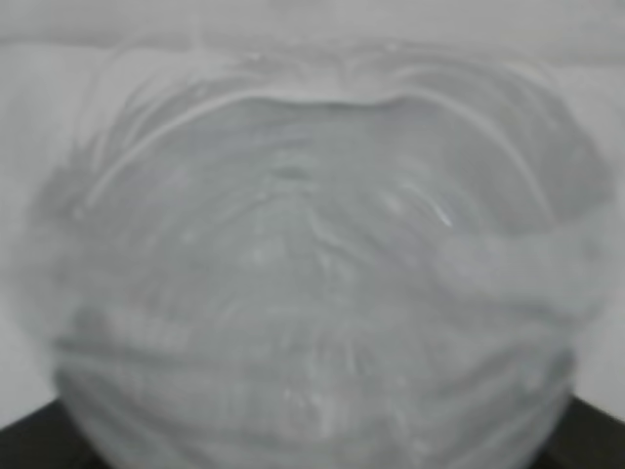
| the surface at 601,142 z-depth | 286 millimetres |
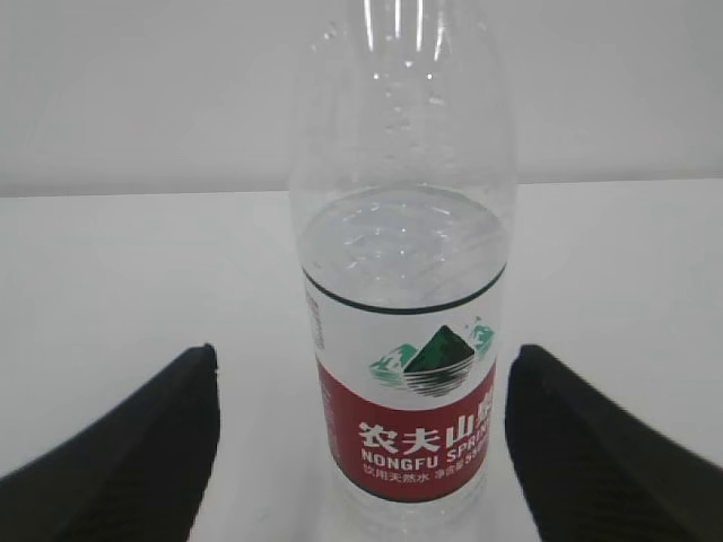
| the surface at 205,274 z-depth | 363 millimetres |
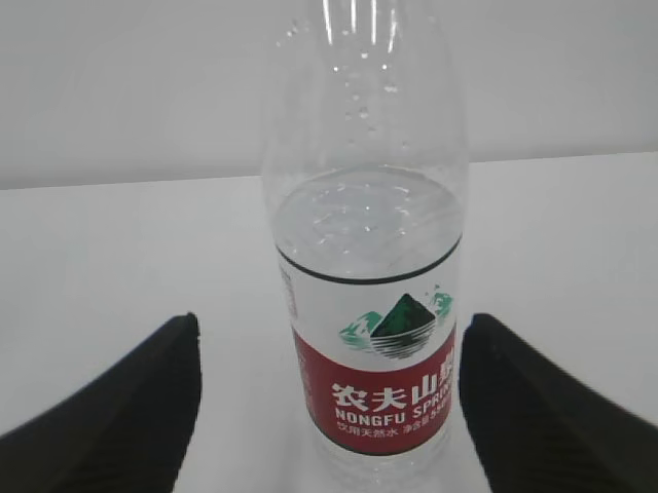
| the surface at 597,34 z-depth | 378 millimetres |
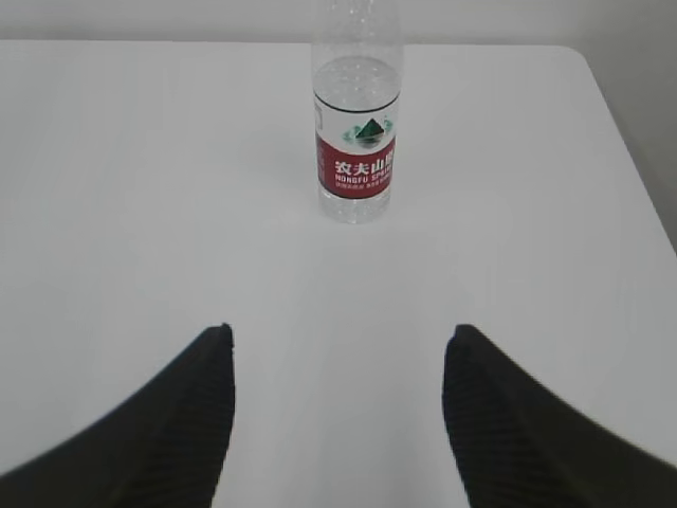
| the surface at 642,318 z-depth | 387 millimetres |
